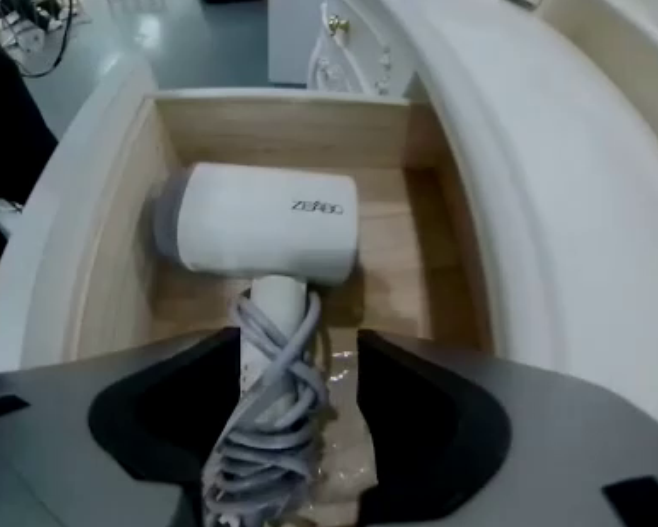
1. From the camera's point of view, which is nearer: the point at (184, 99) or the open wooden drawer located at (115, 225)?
The open wooden drawer located at (115, 225).
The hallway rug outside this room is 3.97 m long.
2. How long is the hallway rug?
The hallway rug is 3.97 m long.
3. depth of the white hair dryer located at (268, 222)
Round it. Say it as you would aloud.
Fourteen centimetres.
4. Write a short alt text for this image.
A gripper reaches for a hair dryer in an open drawer.
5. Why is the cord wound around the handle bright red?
It isn't red; the cord is grey.
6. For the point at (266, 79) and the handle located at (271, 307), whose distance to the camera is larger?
The point at (266, 79).
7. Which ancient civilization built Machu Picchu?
Machu Picchu was built by the Inca in the 15th century.
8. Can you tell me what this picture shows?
A white hair dryer with a grey cord wrapped around its handle lies in an open wooden drawer, with the gripper's jaws on either side of the handle.
